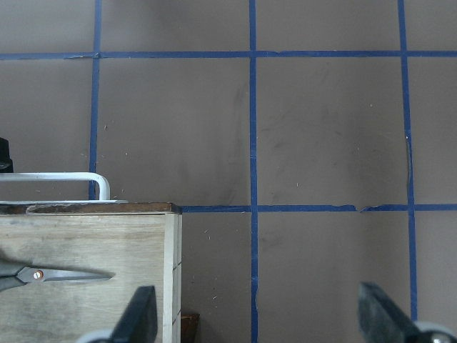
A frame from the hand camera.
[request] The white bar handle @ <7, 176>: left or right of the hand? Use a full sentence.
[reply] With respect to the fingers, the white bar handle @ <7, 176> is located on the left.
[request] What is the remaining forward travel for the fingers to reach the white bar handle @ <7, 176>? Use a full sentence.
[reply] The along-axis distance from the fingertips to the white bar handle @ <7, 176> works out to 19.5 cm.
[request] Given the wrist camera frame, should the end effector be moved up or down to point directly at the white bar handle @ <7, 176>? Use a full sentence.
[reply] In my own camera frame, to point at the white bar handle @ <7, 176> I have to go up.
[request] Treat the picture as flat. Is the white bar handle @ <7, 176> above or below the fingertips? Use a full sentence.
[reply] In the picture, the white bar handle @ <7, 176> is above the fingertips.
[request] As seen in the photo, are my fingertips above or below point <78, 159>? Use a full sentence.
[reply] The fingertips appear below point <78, 159> in the photo.
